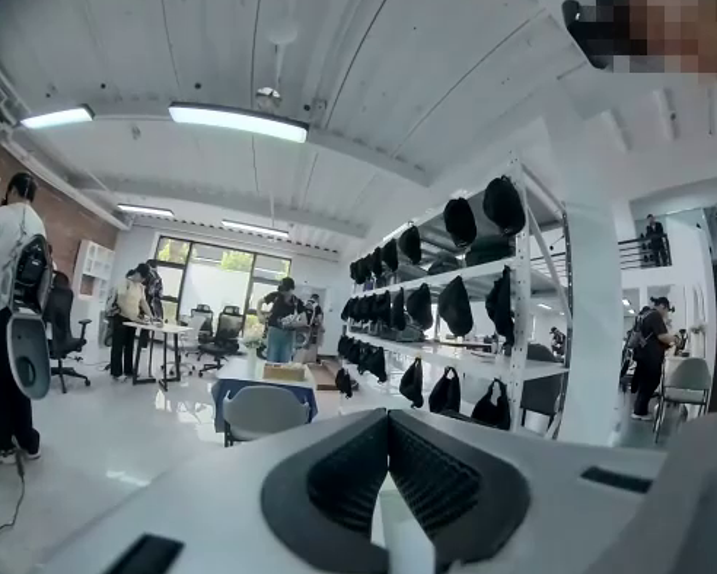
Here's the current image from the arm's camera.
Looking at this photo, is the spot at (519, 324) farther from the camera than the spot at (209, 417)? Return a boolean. false
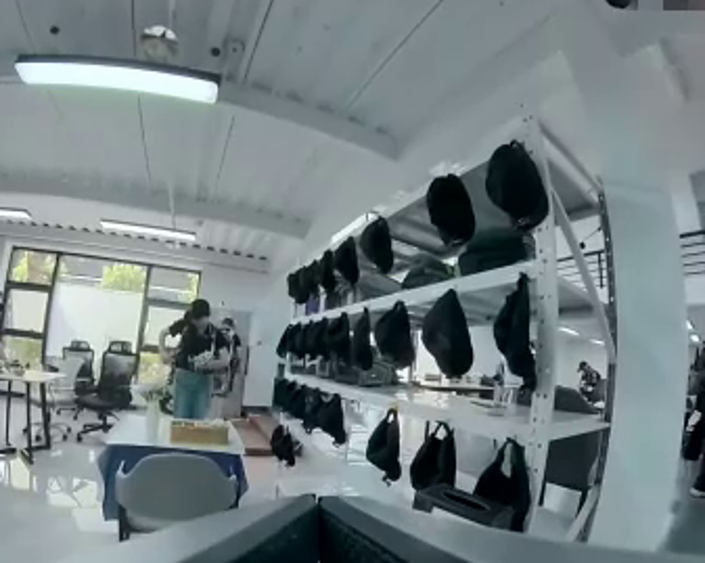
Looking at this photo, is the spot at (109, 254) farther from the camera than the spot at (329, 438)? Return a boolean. true
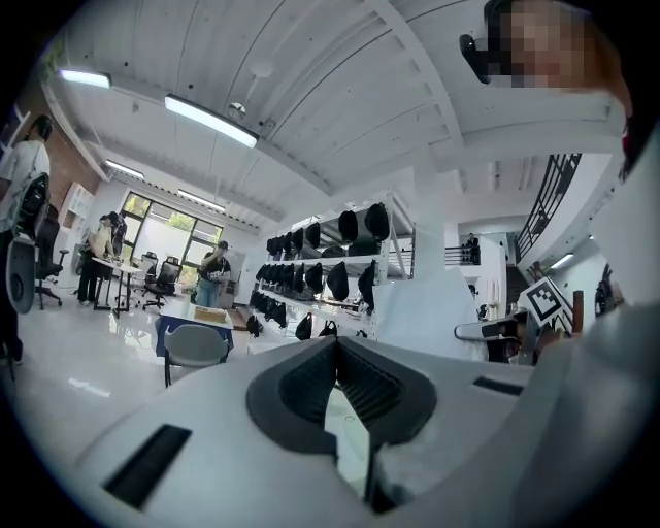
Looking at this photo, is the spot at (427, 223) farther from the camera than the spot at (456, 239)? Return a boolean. false
